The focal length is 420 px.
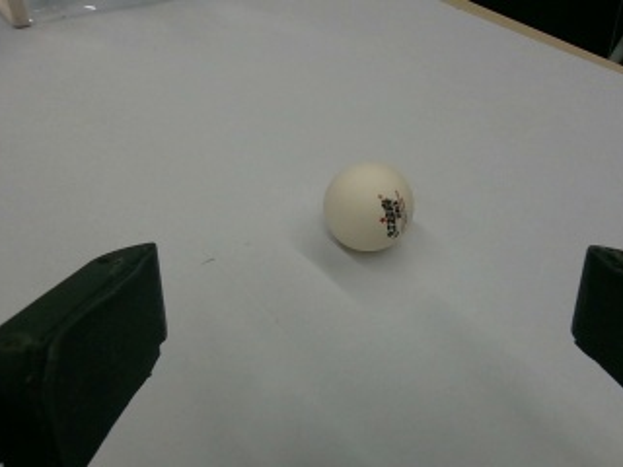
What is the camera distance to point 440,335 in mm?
167

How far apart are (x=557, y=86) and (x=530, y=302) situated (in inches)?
8.87

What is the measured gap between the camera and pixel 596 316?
0.081m

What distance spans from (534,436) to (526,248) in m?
0.092

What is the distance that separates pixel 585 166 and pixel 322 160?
0.165m

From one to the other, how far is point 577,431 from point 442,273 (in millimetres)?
77

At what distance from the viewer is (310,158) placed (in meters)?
0.236

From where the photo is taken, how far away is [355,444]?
0.138m

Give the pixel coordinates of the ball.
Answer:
(368, 207)

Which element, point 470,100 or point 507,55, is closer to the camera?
point 470,100

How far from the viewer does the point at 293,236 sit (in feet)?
0.644

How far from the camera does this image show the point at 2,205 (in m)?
0.196

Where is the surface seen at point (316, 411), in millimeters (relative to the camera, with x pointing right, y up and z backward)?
(2, -61, -144)

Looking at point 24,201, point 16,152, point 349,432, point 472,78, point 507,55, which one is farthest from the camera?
point 507,55

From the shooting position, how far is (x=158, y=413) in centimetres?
14.0

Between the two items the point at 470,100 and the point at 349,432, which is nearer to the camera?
the point at 349,432

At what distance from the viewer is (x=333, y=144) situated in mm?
247

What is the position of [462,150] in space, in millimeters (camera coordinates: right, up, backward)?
(92, 50, -253)
